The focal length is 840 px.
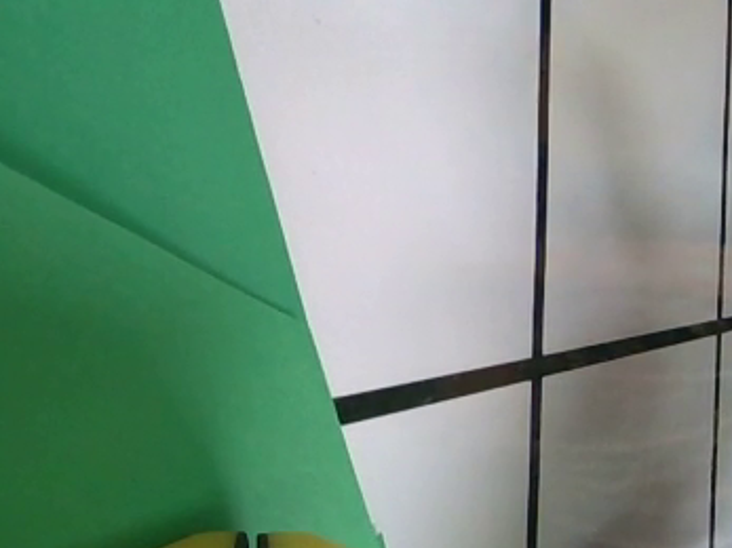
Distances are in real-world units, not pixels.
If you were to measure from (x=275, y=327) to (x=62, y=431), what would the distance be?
1.15 inches

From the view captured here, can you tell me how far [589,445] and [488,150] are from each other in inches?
2.76

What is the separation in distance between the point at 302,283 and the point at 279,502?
0.027 metres

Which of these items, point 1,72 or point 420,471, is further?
point 420,471

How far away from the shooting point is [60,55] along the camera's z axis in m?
0.076

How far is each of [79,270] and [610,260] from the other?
0.129 meters

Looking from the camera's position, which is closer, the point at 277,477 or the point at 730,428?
the point at 277,477

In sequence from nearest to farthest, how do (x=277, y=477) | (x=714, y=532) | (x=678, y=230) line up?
(x=277, y=477)
(x=678, y=230)
(x=714, y=532)

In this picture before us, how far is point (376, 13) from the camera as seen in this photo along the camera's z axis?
11.6cm

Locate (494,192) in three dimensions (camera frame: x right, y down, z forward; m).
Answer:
(0.021, -0.013, 0.143)

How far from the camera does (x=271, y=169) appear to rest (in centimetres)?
10.1

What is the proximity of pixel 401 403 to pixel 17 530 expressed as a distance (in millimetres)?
64

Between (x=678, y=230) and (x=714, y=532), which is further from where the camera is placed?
(x=714, y=532)

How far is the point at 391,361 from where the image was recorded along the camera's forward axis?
4.83 inches

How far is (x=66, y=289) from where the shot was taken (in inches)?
2.97

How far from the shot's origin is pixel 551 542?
165mm

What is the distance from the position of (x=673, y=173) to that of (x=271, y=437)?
0.143m

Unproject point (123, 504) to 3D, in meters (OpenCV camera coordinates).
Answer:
(-0.024, 0.023, 0.081)

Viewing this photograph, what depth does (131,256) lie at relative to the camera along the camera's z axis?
81mm

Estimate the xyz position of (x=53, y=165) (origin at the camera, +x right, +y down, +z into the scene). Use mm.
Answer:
(-29, -10, 76)

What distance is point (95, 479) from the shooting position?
0.079 metres

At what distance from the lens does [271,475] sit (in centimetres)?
9.7

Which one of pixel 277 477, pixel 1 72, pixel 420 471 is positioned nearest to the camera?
pixel 1 72
